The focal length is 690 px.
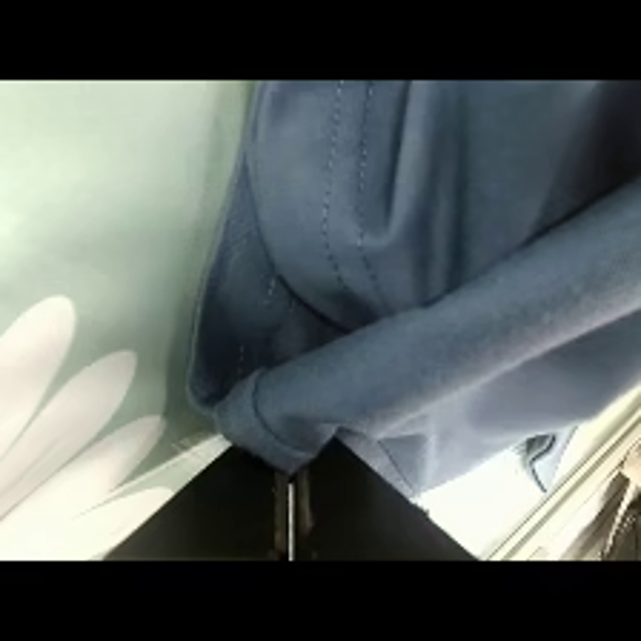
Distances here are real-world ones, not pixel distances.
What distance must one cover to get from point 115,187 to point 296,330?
46 millimetres

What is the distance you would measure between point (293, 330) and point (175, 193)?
3.7 centimetres

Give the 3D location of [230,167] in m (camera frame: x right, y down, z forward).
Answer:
(-0.013, -0.030, 0.127)

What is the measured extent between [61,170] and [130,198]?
0.52 inches

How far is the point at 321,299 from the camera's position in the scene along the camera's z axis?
13.7cm

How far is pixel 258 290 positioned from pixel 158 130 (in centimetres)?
3.7

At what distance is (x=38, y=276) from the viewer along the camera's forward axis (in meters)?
0.111

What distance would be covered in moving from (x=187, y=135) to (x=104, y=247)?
0.024 meters

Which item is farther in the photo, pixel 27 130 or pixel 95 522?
pixel 95 522

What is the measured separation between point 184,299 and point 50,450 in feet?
0.124

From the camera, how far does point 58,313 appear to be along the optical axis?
0.116 m

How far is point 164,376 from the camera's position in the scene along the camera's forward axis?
0.453ft

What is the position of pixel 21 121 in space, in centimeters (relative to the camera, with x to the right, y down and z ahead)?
(-4.0, -3.0, 9.9)

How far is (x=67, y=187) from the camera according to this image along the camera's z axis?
0.108 m

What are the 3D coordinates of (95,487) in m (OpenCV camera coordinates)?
(-0.041, 0.032, 0.139)

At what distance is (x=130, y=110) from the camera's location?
0.360 ft

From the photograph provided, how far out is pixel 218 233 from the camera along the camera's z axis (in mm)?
131

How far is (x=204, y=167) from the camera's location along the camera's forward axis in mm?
124

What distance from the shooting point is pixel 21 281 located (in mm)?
110
